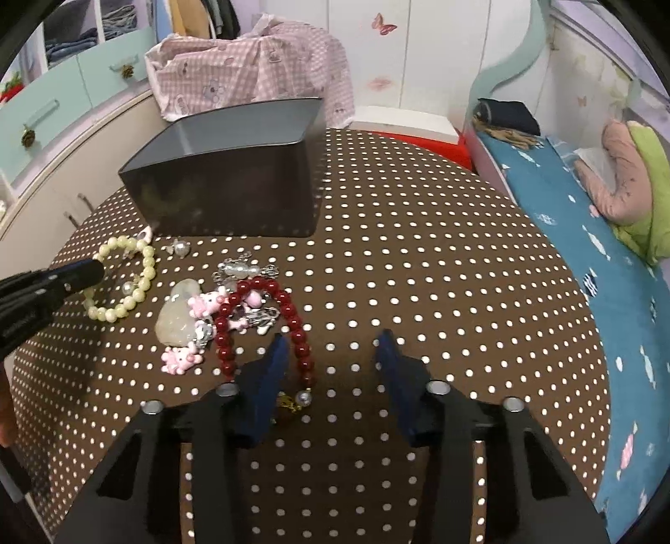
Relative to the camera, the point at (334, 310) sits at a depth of 0.140m.
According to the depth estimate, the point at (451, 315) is 0.135m from the camera.
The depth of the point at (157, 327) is 0.127m.
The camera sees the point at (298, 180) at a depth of 0.135m.
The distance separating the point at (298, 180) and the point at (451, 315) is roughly 0.114m.
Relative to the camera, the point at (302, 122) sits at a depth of 0.134m.
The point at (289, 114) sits 0.146m from the camera.
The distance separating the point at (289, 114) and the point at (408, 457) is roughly 0.208m.
